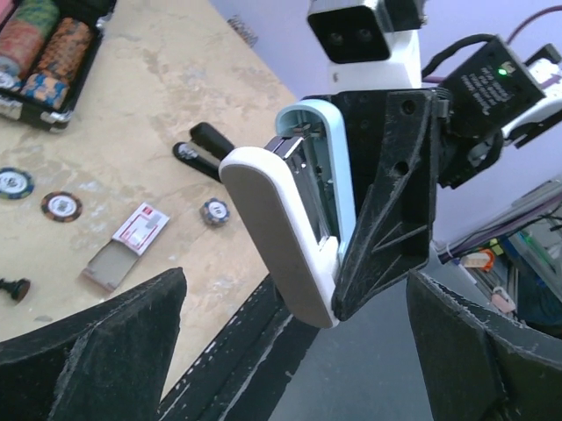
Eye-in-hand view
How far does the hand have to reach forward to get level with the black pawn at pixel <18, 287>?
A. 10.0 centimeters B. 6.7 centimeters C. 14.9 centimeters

A

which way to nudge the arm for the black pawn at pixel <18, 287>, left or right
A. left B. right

A

